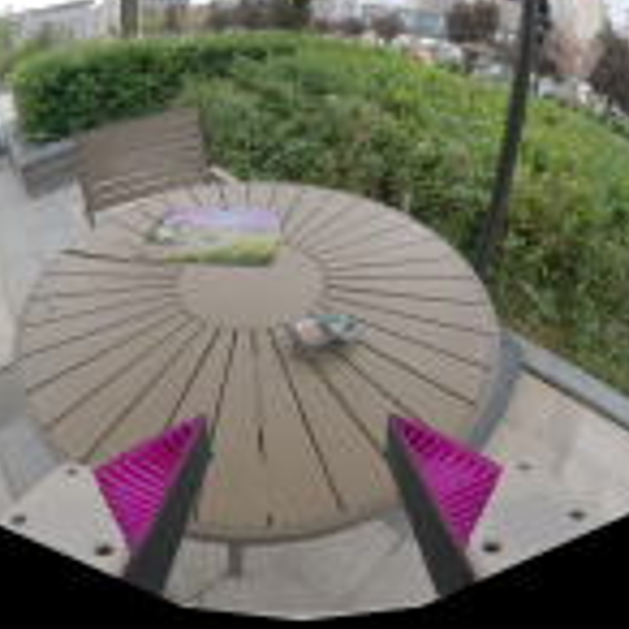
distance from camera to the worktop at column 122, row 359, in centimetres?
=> 47.5
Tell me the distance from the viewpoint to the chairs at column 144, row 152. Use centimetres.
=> 118.4
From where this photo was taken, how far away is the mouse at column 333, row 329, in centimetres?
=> 52.9
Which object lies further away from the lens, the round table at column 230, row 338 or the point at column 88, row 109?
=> point at column 88, row 109
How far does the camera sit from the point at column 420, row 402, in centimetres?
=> 46.4
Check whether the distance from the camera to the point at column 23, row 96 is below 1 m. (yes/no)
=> no
